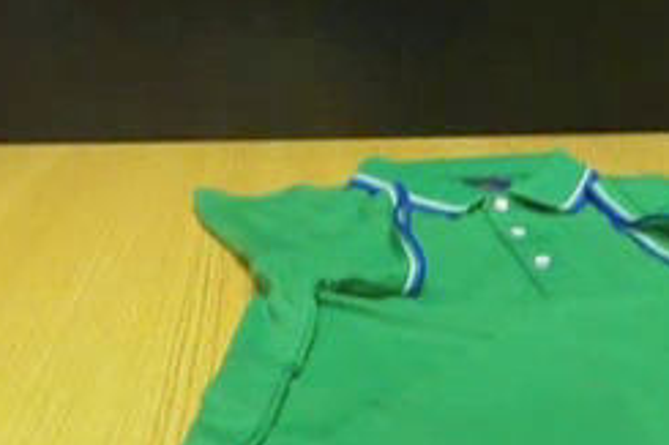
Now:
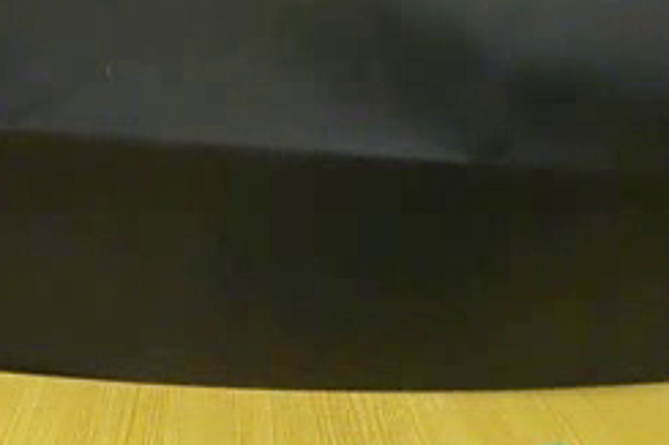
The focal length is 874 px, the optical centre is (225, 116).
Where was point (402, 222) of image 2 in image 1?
out of view
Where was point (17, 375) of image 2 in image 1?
[153, 133]
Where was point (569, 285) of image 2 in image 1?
[549, 34]
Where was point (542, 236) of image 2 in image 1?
out of view
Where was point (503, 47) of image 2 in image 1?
out of view
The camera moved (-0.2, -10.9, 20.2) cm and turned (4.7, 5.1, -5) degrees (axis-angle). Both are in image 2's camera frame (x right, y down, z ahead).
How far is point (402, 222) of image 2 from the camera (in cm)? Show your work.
Match in image 1: out of view, so can't triangulate
Depth ~ 46.0 cm
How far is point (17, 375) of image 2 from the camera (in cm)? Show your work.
Match in image 1: (153, 133)
Lens distortion: too large to triangulate
Depth ~ 48.5 cm
